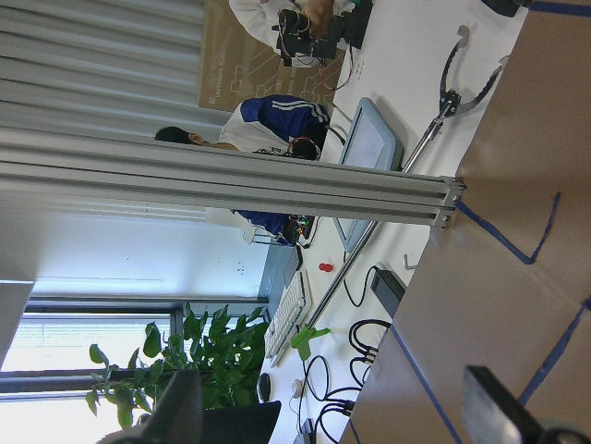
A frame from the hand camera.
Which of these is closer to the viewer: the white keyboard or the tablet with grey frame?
the tablet with grey frame
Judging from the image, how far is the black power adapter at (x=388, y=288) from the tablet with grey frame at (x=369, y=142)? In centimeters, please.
31.2 centimeters
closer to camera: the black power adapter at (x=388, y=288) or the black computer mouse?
the black power adapter
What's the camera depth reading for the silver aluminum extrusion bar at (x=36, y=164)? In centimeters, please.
41.3 centimeters
